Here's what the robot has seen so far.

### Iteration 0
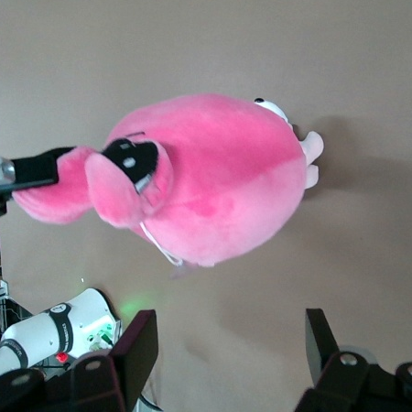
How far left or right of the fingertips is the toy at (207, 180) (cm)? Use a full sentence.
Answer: To be in line with the toy at (207, 180), the fingertips should slide 2.7cm left.
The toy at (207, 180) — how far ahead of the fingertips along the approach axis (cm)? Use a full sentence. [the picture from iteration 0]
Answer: Counting only the direction the gripper points, the toy at (207, 180) is ahead of the jaw tips by 14.2cm.

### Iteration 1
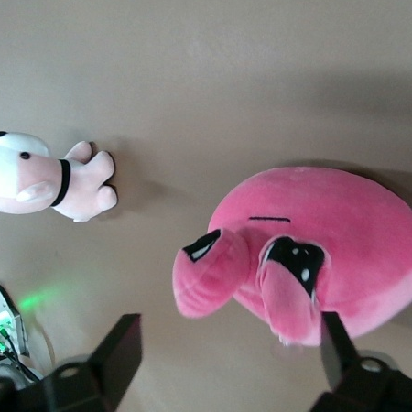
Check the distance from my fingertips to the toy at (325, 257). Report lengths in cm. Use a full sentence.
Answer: The toy at (325, 257) sits 8.1cm from the gripper's fingertips.
